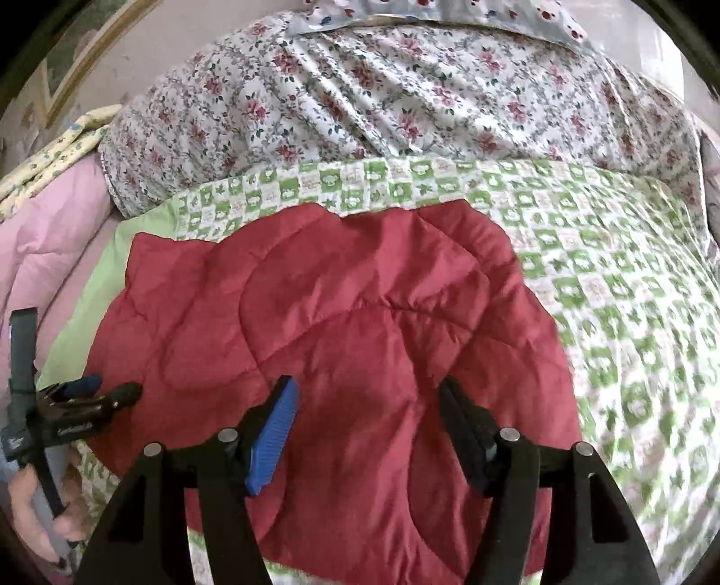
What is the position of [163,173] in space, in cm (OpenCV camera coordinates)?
(-46.9, -30.9, 46.0)

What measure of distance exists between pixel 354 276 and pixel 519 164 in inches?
16.89

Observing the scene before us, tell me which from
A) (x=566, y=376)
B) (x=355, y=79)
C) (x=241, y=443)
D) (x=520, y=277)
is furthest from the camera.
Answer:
(x=355, y=79)

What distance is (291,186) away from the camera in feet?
1.505

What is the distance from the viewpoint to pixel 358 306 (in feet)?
0.575

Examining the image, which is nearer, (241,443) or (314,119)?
(241,443)

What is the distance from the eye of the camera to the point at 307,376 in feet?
0.490

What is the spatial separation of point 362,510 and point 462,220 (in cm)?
23.6

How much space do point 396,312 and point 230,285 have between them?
134 mm

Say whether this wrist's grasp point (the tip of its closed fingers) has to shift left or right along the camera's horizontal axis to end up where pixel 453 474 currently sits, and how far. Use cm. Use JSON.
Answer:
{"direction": "right", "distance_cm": 4.3}

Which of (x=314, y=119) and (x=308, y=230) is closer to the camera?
(x=308, y=230)

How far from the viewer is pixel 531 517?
39mm

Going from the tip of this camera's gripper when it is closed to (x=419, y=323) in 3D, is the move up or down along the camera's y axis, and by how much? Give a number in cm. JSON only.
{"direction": "up", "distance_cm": 2.6}

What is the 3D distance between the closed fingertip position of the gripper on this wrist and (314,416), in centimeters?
3.6

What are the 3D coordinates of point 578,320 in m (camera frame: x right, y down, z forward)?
(0.220, 0.014, 0.222)

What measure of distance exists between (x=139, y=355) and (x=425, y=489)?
0.812ft

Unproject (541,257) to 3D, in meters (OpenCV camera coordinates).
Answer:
(0.217, -0.061, 0.289)

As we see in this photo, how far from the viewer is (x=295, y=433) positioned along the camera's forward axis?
0.438ft

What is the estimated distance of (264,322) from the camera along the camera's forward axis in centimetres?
17.2

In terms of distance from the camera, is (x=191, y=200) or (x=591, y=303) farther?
(x=191, y=200)

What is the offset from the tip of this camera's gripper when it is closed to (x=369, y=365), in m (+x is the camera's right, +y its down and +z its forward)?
(0.001, -0.005, 0.020)

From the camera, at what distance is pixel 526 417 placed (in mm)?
118

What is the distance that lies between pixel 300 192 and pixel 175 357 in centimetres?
38.1

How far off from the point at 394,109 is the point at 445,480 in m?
0.507

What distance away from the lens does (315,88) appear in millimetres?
357

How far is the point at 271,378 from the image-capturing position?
0.151 m

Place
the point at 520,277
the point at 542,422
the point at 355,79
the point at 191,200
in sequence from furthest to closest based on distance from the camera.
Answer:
the point at 191,200 > the point at 355,79 > the point at 520,277 > the point at 542,422
